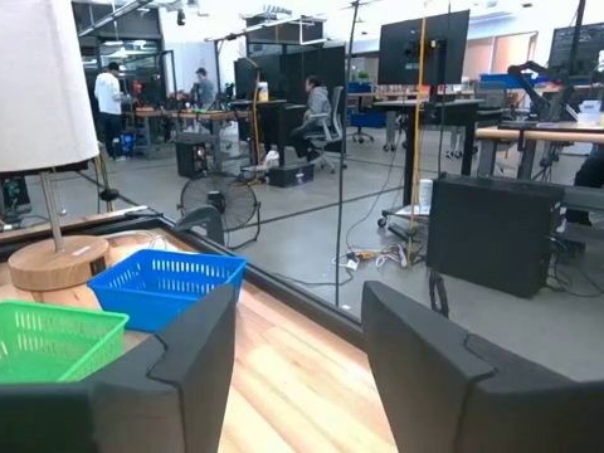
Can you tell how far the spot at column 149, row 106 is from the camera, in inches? 192.8 inches.
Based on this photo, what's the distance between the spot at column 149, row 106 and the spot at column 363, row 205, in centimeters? 295.5 centimeters.
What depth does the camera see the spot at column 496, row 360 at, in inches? 2.7 inches.
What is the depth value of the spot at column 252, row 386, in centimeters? 35.9 centimeters.
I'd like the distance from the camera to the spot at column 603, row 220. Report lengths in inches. 105.6 inches.
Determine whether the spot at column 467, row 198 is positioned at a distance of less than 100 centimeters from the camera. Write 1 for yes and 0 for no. 0
